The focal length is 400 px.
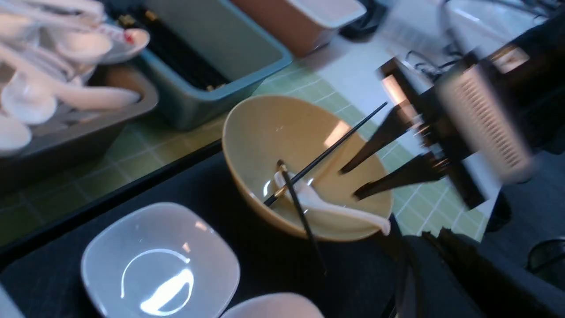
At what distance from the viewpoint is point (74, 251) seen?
1.188ft

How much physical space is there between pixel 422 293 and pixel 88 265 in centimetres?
31.5

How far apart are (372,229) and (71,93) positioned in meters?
0.33

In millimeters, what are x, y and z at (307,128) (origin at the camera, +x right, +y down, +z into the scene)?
(33, -49, 551)

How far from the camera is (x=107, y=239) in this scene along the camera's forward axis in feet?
1.16

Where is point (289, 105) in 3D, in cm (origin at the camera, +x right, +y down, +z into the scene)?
(0.7, -7.9, 53.8)

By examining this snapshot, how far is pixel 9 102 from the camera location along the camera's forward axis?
0.33 metres

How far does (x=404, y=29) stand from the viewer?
1198mm

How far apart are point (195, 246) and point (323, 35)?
22.92 inches

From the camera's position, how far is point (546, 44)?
0.32 metres

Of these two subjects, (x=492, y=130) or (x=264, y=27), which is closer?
(x=492, y=130)

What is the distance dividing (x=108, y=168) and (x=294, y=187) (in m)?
0.22

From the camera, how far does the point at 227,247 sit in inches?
15.64

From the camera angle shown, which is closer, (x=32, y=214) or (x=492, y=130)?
(x=492, y=130)

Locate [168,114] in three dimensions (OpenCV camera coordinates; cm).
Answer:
(-15.1, -6.5, 52.1)

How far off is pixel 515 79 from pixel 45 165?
16.64 inches

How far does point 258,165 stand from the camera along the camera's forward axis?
52.0 centimetres

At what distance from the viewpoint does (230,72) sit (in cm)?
67.6

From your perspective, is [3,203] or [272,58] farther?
[272,58]

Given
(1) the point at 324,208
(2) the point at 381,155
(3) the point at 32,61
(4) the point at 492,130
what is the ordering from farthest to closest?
(2) the point at 381,155
(1) the point at 324,208
(3) the point at 32,61
(4) the point at 492,130

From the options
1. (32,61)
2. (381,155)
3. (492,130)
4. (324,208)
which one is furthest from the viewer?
(381,155)

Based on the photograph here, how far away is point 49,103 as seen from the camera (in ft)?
1.14

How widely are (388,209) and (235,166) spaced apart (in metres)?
0.18
